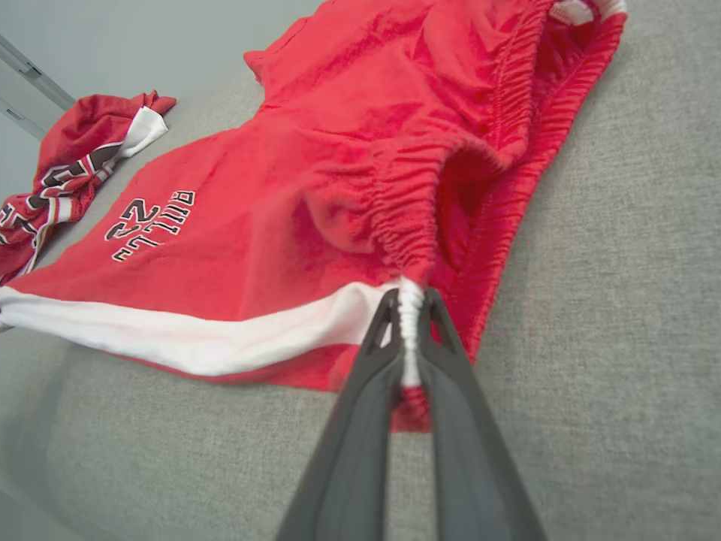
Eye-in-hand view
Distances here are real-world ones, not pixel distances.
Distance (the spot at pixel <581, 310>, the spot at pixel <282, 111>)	21.4 cm
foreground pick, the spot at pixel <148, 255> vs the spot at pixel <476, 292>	The spot at pixel <476, 292>
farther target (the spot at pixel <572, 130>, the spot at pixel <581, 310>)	The spot at pixel <572, 130>
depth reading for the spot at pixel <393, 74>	19.3 cm
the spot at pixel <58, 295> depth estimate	22.5 cm
